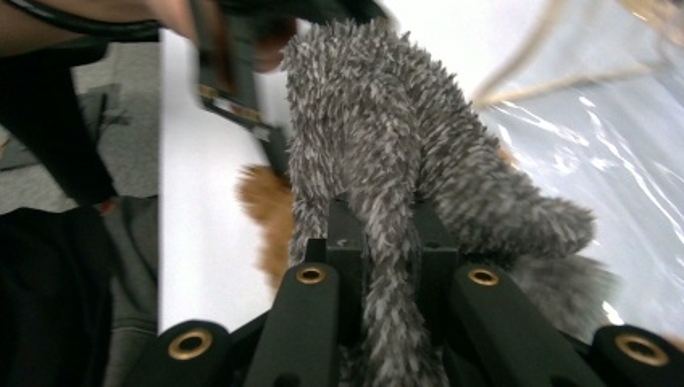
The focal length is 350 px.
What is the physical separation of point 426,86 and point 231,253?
187mm

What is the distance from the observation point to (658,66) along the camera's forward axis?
0.336 metres

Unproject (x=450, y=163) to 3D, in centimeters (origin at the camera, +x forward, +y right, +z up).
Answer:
(9.4, 2.9, 0.8)

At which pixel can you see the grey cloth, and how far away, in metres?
[379,145], 0.090 metres

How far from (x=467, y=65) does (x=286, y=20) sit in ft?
0.720

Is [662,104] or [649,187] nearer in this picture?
[649,187]

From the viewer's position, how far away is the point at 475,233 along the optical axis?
8.8cm

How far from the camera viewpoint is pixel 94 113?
4.059 ft

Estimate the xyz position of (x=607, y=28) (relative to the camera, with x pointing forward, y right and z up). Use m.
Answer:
(0.371, 0.283, 0.176)

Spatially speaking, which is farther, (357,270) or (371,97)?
(371,97)

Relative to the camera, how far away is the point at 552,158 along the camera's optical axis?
0.282 meters

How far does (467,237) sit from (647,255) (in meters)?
0.230

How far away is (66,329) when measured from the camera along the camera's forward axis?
27.4 cm

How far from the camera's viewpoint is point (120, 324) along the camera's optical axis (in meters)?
0.299

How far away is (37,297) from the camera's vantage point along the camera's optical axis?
0.272 metres

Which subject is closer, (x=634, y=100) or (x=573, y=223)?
(x=573, y=223)

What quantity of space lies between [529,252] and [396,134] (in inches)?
1.78

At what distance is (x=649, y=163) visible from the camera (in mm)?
276
